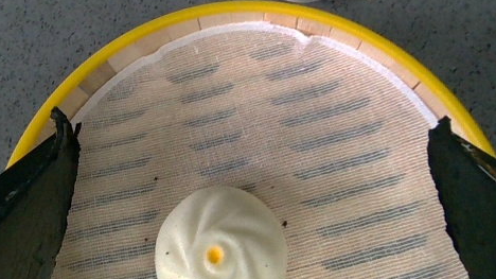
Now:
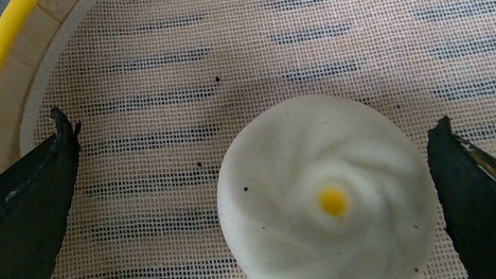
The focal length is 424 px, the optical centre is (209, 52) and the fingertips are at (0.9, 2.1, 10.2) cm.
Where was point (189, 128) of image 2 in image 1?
[138, 215]
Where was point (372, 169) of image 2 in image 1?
[238, 233]
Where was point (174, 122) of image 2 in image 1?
[128, 211]
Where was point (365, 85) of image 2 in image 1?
[251, 174]
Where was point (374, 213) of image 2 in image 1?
[238, 261]
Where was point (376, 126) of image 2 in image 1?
[245, 205]
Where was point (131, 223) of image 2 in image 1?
out of view
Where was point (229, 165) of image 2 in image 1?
[159, 238]
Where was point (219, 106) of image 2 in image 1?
[158, 197]
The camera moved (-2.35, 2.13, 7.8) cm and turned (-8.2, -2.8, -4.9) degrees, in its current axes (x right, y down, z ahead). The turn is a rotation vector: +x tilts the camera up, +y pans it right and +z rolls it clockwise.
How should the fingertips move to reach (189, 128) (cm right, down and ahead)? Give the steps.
Same point in image 1: (138, 215)
Lens distortion: small
Without the rotation = (138, 215) rotated by (8.2, 2.8, 4.9) degrees = (151, 142)
Shift in x = 151 - 189 = -38 px
Pixels from centre = 151 - 209 = -58 px
Depth = (focal length * move right - pixels from centre * move ahead) / shift = (424 * (-2.35) - (-58) * 7.8) / (-38) = (-996.4 - (-452.4)) / (-38) = -544 / (-38) = 14.3 cm
Right of the camera = (x - centre x) * depth / focal length = (189 - 209) * 14.3 / 424 = -0.7 cm
Down from the camera = (y - centre y) * depth / focal length = (128 - 52) * 14.3 / 424 = 2.6 cm
Offset = (right, down, depth) - fingertips = (-0.7, 2.6, 14.3) - (0.9, 2.1, 10.2) = (-1.6, 0.5, 4.1) cm
Between the fingers? no
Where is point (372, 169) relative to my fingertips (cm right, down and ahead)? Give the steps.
Same point in image 1: (238, 233)
Lens distortion: small
Without the rotation = (238, 233) rotated by (8.2, 2.8, 4.9) degrees = (245, 168)
Shift in x = 245 - 372 = -127 px
Pixels from centre = 245 - 209 = 36 px
Depth = (focal length * move right - pixels from centre * move ahead) / shift = (424 * (-2.35) - 36 * 7.8) / (-127) = (-996.4 - 280.8) / (-127) = -1277.2 / (-127) = 10.1 cm
Right of the camera = (x - centre x) * depth / focal length = (372 - 209) * 10.1 / 424 = 3.9 cm
Down from the camera = (y - centre y) * depth / focal length = (169 - 52) * 10.1 / 424 = 2.8 cm
Offset = (right, down, depth) - fingertips = (3.9, 2.8, 10.1) - (0.9, 2.1, 10.2) = (3.0, 0.7, -0.1) cm
Between the fingers? maybe
